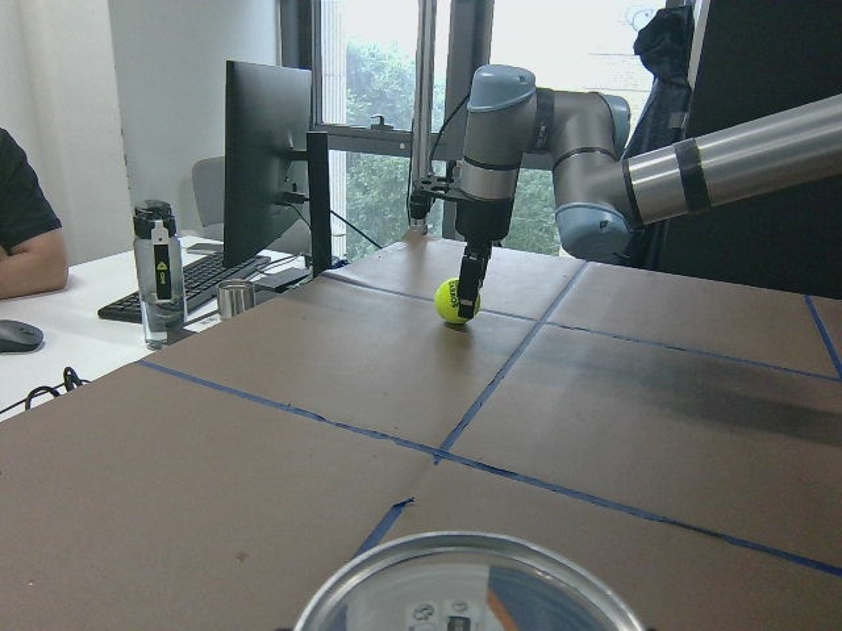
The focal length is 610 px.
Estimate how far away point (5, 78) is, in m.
2.057
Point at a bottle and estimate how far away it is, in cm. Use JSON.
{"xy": [155, 243], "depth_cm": 93.7}
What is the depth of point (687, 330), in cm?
93.5
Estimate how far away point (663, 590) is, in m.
0.438
